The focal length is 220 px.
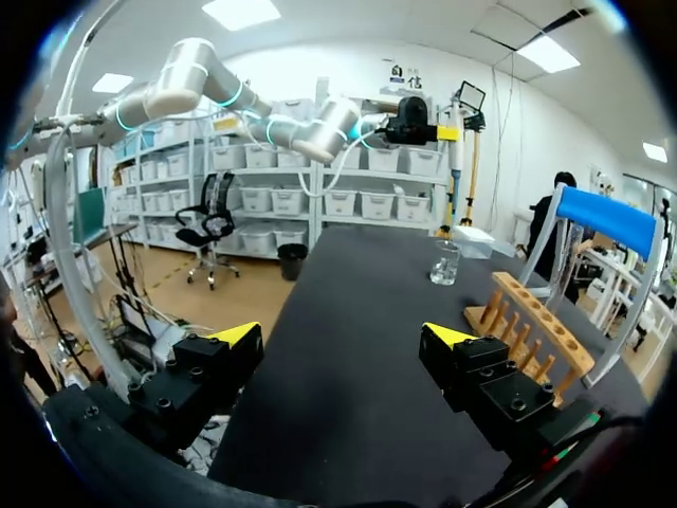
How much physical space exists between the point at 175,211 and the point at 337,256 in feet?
8.091

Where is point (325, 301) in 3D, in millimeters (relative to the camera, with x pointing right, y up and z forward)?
(-30, -93, 379)

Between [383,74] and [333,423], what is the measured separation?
2.710 m

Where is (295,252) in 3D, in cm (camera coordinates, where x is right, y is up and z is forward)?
(-42.3, -4.6, 197.9)

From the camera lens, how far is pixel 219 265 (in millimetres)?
2047

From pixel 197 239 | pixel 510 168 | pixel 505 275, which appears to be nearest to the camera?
pixel 505 275

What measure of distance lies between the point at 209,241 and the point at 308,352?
5.358ft

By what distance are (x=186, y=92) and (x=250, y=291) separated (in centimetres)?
161.9

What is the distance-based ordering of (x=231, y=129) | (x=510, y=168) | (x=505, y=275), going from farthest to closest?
(x=510, y=168) → (x=231, y=129) → (x=505, y=275)

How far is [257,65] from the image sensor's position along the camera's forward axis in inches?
74.13

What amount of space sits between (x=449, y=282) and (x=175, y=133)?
280.9 centimetres

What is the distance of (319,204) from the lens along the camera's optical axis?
1.924 m

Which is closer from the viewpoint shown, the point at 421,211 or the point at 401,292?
the point at 401,292

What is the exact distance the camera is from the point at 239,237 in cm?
210.3

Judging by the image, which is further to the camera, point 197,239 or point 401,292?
point 197,239

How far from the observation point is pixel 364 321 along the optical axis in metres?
0.332

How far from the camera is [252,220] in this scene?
2340 millimetres

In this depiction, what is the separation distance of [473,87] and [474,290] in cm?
176.1

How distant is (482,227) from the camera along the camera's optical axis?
2314 millimetres

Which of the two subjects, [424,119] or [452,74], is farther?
[452,74]

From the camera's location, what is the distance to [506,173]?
207.3cm

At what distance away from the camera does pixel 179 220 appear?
1.638 m

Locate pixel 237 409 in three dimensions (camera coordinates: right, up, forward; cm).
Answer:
(-10.9, -16.7, 16.6)
